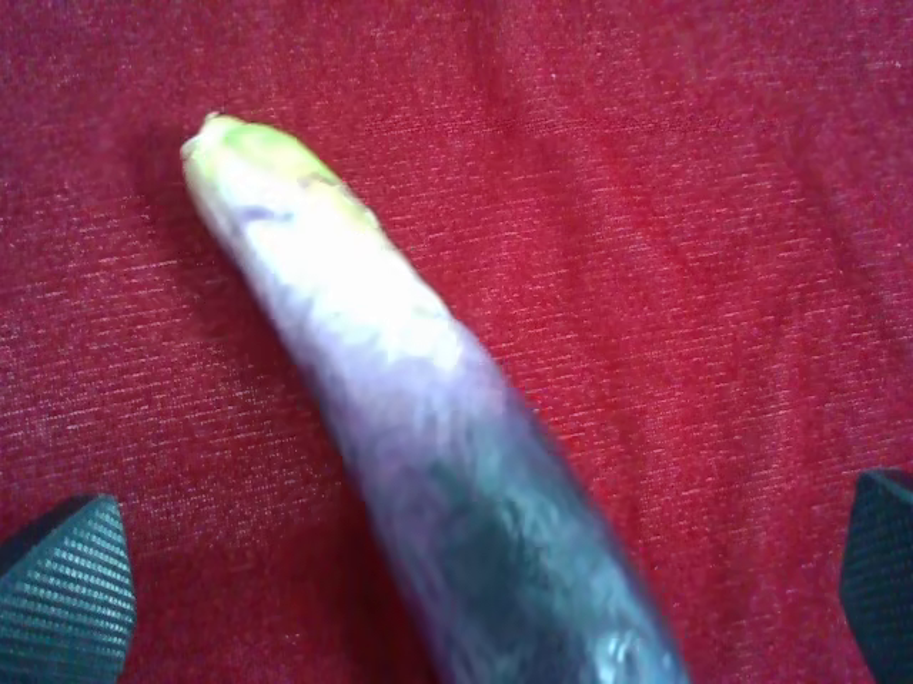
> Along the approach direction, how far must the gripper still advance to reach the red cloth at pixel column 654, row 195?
Around 0.112 m
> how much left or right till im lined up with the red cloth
0.045 m to the right
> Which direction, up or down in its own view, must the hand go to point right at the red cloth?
Up
